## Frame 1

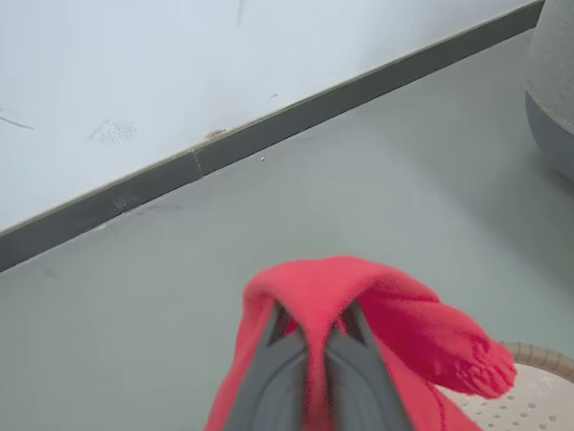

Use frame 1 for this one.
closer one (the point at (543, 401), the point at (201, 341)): point at (543, 401)
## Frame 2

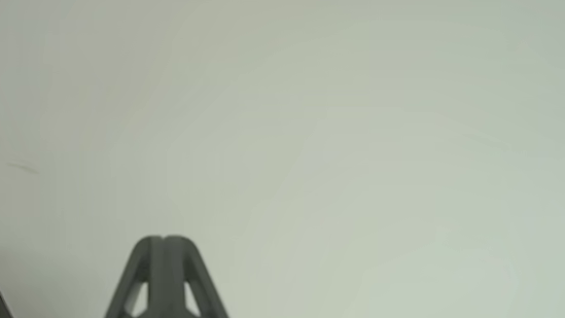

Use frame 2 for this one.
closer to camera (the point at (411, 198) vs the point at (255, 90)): point at (255, 90)
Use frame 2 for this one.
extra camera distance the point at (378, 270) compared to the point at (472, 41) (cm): 15.3
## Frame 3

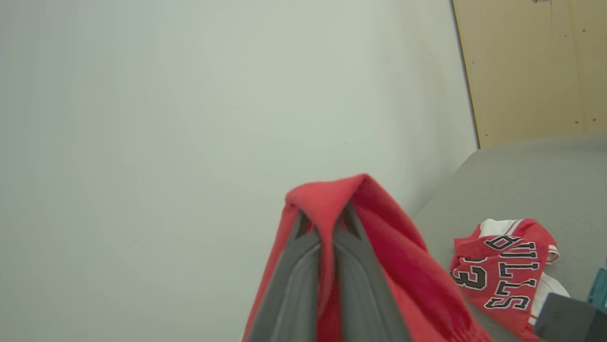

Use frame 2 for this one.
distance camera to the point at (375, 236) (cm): 88.1
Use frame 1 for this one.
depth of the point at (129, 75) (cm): 49.8
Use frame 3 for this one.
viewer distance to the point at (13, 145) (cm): 50.4
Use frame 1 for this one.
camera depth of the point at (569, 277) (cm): 46.8
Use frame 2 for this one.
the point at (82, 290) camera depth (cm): 83.9
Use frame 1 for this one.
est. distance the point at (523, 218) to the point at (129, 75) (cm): 49.6
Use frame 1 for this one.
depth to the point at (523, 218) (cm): 53.0
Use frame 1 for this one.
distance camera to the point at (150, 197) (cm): 60.8
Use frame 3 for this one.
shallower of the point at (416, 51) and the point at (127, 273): point at (127, 273)
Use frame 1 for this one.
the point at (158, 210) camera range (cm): 60.1
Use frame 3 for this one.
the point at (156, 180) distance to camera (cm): 64.4
